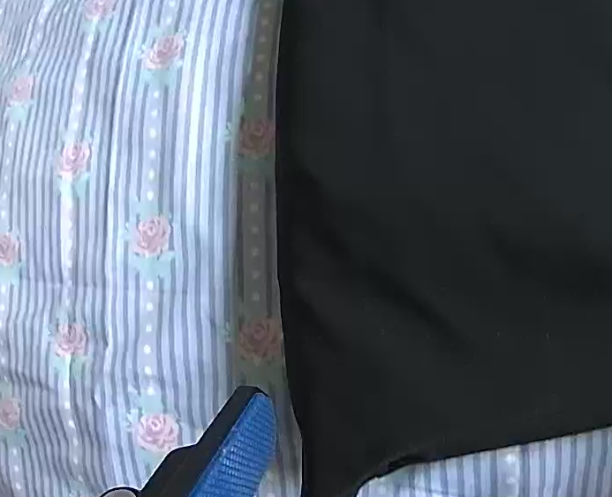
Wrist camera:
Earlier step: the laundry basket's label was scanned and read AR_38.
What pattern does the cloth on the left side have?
Stripes and pink roses
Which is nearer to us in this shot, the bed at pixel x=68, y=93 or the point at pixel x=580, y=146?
The point at pixel x=580, y=146.
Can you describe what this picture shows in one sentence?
A piece of black fabric lies on a striped, rose-patterned cloth, with a blue-padded gripper finger reaching in at the bottom.
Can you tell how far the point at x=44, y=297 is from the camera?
Around 0.294 m.
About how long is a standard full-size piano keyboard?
A standard 88-key piano keyboard is about 1.2 meters long.
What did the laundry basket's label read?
AR_38
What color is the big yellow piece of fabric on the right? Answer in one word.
Black
